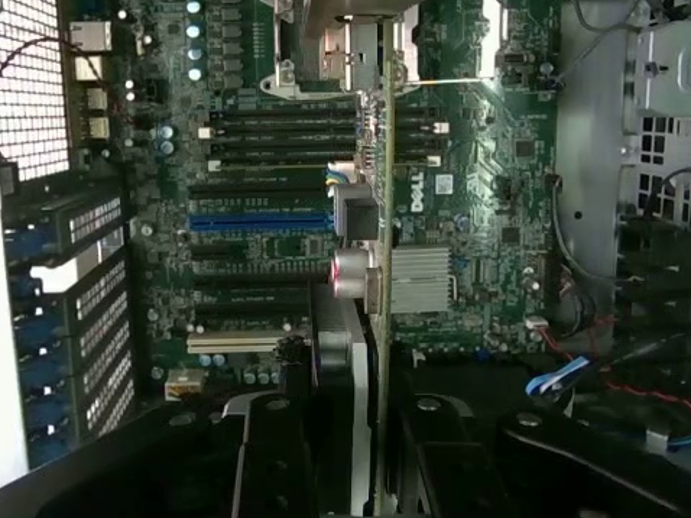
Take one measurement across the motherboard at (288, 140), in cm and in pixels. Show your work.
True size ≈ 30.0 cm
Edges: (90, 150), (554, 128)
Size in the image = sqrt((554 - 90)^2 + (150 - 128)^2) = 465 px
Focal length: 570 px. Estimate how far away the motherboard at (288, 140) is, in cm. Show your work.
Distance from the camera = focal length * true size / size in the image = 570 * 30.0 / 465 = 36.8 cm
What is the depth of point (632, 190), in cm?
39.4
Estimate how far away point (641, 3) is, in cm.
37.2
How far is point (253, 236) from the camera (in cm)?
37.8
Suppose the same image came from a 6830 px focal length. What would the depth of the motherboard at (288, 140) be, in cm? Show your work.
Distance from the camera = focal length * true size / size in the image = 6830 * 30.0 / 465 = 440.6 cm
